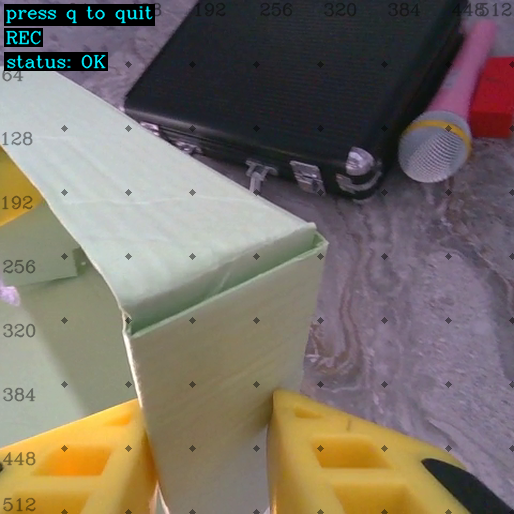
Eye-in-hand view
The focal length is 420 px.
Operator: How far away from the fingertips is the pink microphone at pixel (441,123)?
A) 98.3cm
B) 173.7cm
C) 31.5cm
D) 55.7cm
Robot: C) 31.5cm
